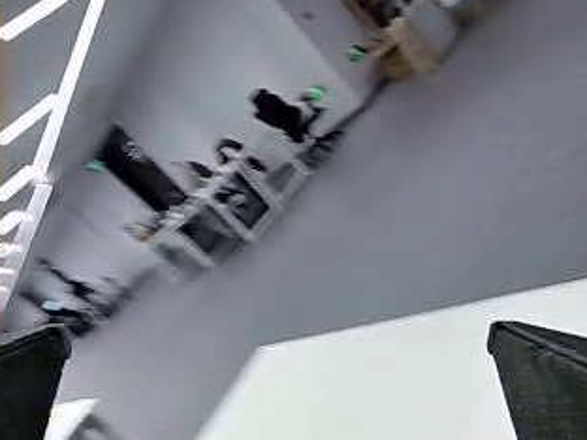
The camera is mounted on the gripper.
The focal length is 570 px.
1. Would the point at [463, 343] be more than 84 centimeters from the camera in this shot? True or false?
false
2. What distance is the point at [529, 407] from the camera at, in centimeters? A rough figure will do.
Estimated at 8 centimeters.
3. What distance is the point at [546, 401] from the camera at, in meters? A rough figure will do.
I'd say 0.08 meters.
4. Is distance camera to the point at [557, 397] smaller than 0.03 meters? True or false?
false
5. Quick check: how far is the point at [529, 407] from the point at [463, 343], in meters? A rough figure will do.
Around 0.48 meters.
